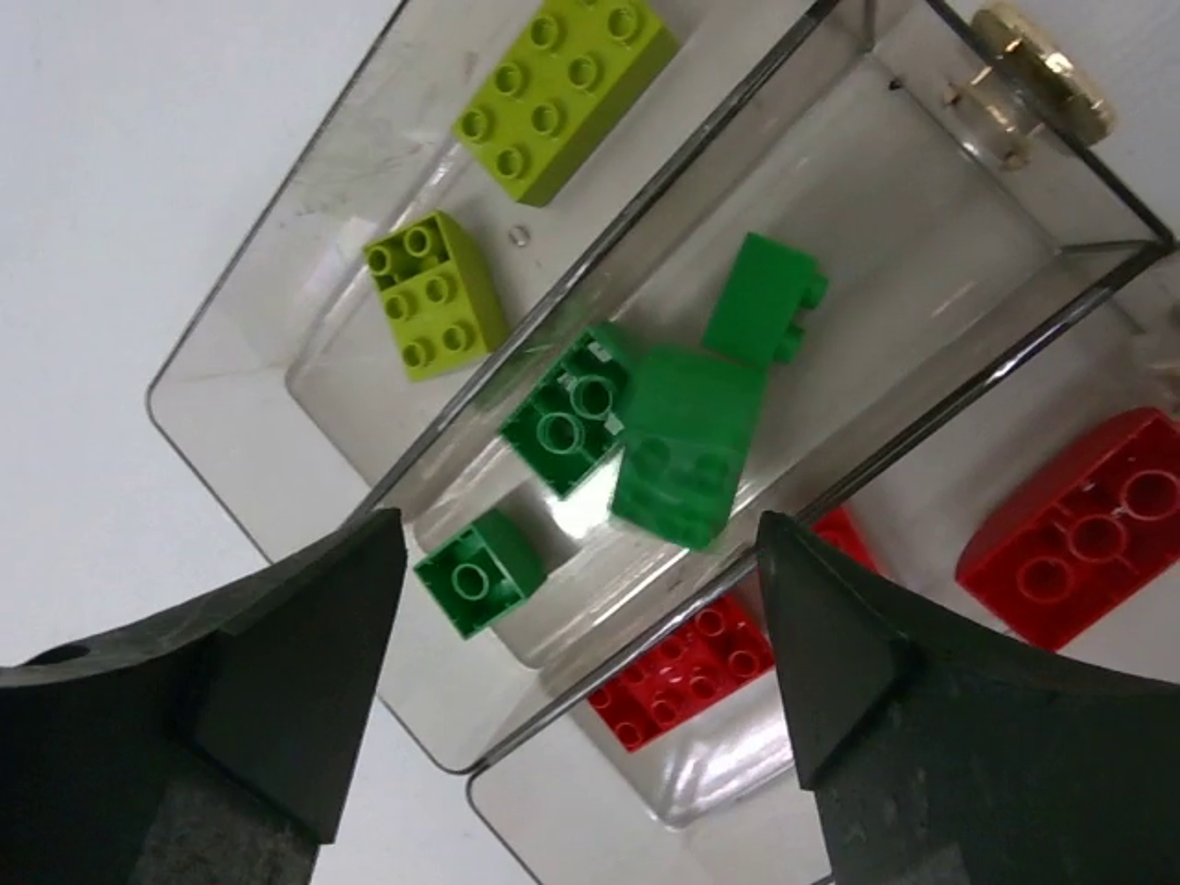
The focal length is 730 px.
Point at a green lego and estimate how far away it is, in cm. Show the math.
Position in the image: (587, 56)
Edge pixels: (513, 45), (611, 127)
Apparent span = √((611 - 513)² + (127 - 45)²) = 128 px
Real span ≈ 3.5 cm
Distance from the camera = focal length × real span / apparent span = 730 × 3.5 / 128 = 20.0 cm
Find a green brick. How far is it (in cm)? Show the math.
Position in the image: (428, 268)
Edge pixels: (412, 225), (463, 363)
Apparent span = √((463 - 412)² + (363 - 225)²) = 147 px
Real span ≈ 4.6 cm
Distance from the camera = focal length × real span / apparent span = 730 × 4.6 / 147 = 22.8 cm
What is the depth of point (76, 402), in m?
0.322
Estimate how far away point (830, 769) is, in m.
0.100
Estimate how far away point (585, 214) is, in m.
0.231
